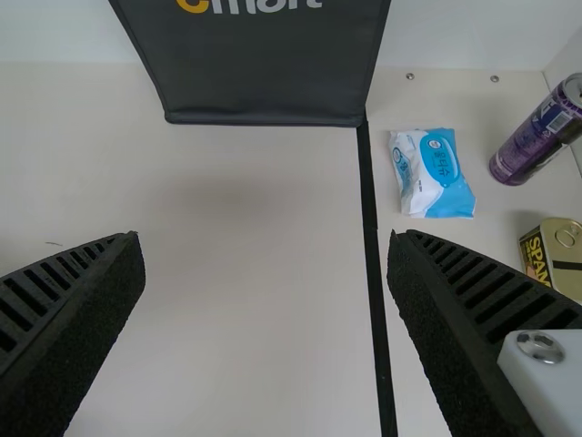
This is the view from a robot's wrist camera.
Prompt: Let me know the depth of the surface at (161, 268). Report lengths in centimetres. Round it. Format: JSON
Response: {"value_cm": 44}

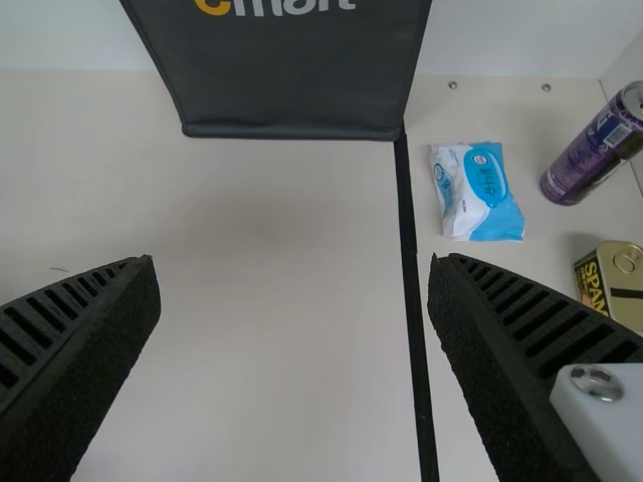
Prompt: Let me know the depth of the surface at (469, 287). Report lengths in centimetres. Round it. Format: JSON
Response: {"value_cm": 9}

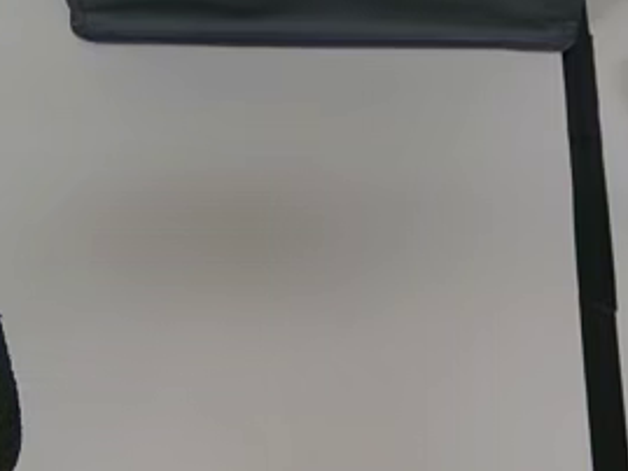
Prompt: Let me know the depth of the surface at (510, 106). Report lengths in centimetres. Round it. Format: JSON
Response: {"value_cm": 52}

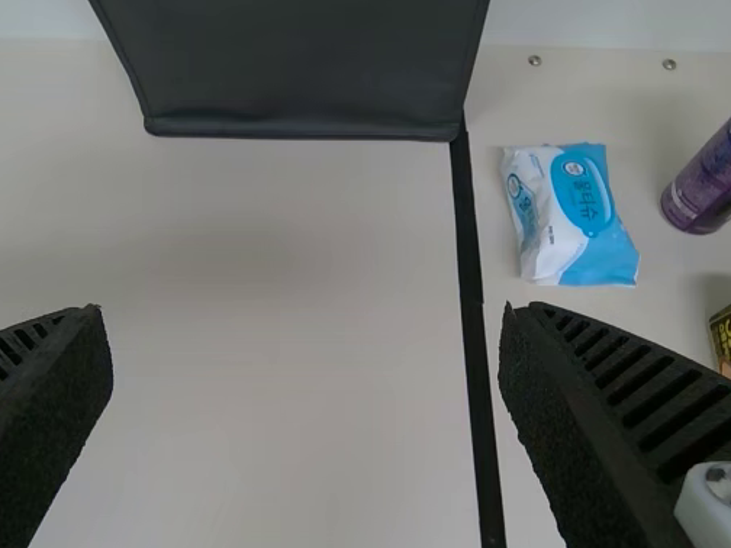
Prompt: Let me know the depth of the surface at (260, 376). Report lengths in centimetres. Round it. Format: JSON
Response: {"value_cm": 44}

